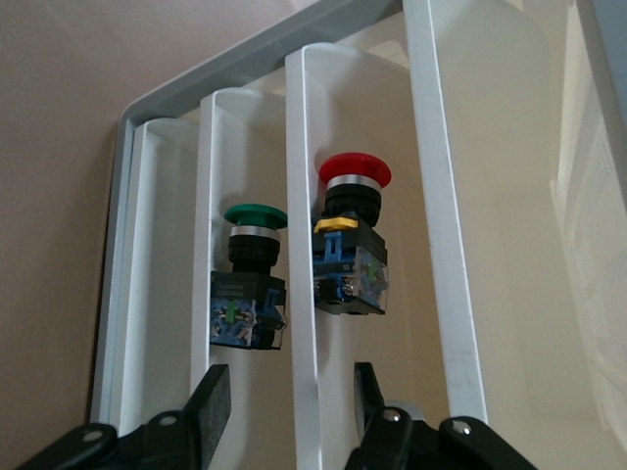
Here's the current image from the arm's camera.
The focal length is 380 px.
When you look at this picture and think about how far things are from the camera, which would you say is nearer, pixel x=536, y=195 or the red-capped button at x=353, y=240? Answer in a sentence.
Of pixel x=536, y=195 and the red-capped button at x=353, y=240, the one in front from the camera's view is the red-capped button at x=353, y=240.
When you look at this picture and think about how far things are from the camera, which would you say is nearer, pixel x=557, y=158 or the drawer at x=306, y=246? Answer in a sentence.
Of pixel x=557, y=158 and the drawer at x=306, y=246, the one in front from the camera's view is the drawer at x=306, y=246.
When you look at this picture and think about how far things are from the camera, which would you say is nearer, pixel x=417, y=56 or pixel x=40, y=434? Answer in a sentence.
Of pixel x=417, y=56 and pixel x=40, y=434, the one in front from the camera's view is pixel x=417, y=56.
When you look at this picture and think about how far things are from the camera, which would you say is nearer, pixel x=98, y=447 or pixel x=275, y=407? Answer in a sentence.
Of pixel x=98, y=447 and pixel x=275, y=407, the one in front from the camera's view is pixel x=98, y=447.
